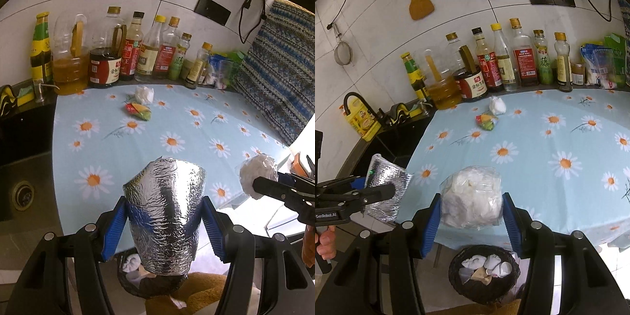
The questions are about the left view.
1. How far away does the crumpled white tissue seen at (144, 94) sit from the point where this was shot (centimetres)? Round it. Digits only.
36
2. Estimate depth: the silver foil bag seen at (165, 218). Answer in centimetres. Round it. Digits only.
9
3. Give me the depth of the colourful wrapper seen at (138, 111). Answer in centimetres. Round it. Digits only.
34
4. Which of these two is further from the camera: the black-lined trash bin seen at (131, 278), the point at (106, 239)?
black-lined trash bin seen at (131, 278)
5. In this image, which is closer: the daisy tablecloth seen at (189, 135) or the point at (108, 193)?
point at (108, 193)
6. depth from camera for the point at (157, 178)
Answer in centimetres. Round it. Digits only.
9
